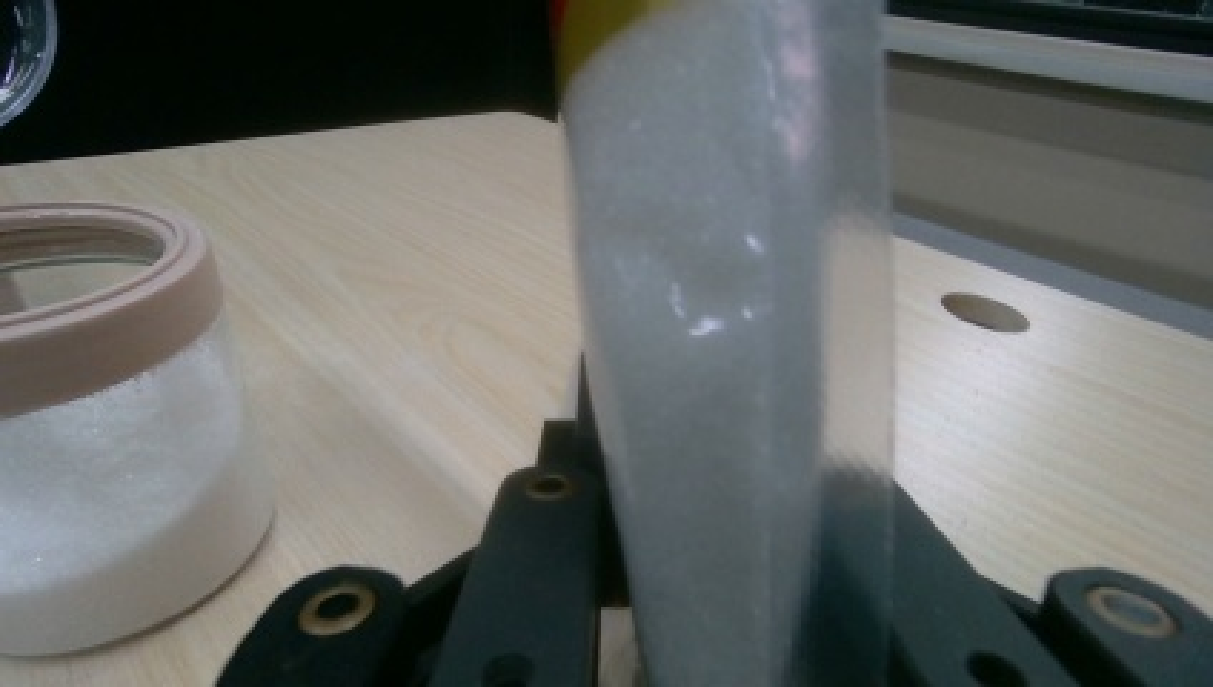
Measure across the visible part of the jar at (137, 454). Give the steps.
Physical span ≈ 11.1 cm
Edges: (137, 210), (137, 634)
Apparent span = 634 - 210 = 424 px
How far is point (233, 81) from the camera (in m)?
0.61
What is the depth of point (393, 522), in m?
0.20
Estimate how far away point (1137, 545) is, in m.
0.22
